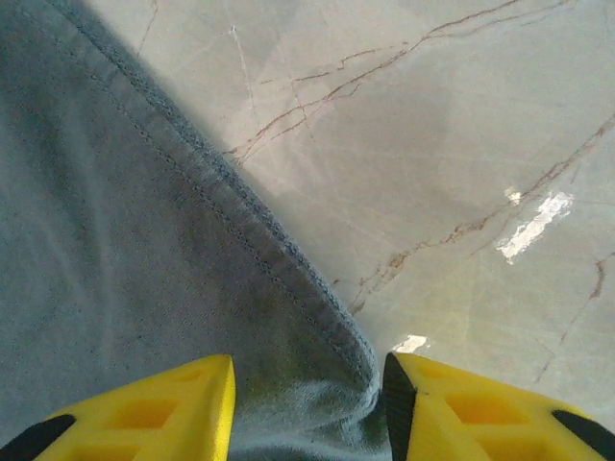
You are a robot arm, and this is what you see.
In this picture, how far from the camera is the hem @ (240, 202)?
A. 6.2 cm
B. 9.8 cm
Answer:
B
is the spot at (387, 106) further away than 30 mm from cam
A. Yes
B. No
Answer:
A
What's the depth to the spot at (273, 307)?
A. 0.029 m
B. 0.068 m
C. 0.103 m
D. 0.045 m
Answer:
C
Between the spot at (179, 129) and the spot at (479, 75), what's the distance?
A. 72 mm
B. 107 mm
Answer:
A
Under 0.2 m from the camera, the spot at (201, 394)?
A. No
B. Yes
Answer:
B
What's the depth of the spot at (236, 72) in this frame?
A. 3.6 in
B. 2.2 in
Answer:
A
